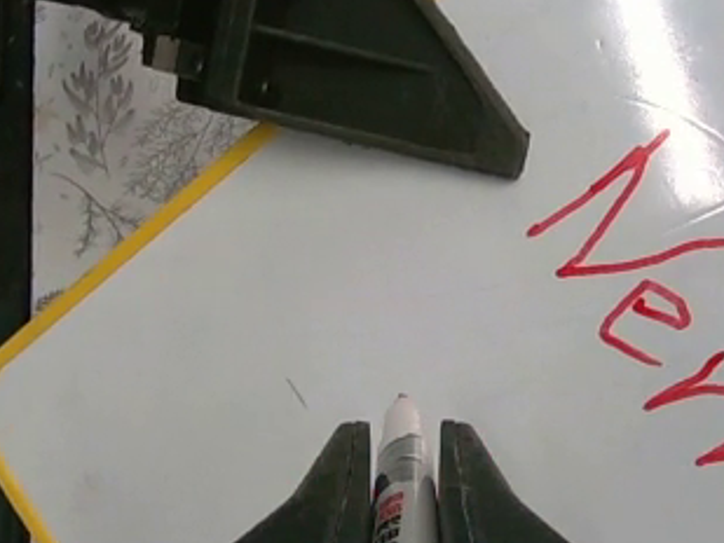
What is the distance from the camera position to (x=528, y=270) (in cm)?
25.1

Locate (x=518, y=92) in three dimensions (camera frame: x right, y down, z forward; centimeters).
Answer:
(4.3, -4.9, 25.2)

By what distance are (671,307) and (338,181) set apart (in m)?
0.100

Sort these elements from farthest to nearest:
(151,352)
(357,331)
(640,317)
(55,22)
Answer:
(55,22)
(151,352)
(357,331)
(640,317)

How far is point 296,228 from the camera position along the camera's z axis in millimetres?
274

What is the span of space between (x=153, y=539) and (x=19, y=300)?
192mm

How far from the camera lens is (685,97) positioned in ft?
0.784

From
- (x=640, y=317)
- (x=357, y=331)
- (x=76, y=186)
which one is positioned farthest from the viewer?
(x=76, y=186)

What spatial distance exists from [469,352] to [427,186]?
0.159 ft

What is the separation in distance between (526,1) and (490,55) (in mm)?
17

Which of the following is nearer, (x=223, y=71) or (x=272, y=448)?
(x=223, y=71)

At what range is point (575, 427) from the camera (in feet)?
0.806

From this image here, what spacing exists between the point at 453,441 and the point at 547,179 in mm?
128

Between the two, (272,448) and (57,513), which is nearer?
(272,448)

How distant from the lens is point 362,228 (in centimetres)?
26.8

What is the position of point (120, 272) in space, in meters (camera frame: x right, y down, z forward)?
(-0.075, 0.001, 0.292)

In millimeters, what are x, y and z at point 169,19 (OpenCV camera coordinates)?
(-50, -65, 247)

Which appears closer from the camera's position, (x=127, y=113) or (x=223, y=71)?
(x=223, y=71)

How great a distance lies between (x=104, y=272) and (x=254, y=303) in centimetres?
5.2

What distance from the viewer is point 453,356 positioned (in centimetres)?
25.8

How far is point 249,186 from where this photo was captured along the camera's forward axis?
0.279m

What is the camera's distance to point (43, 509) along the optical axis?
0.301 metres

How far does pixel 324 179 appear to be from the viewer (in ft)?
0.892
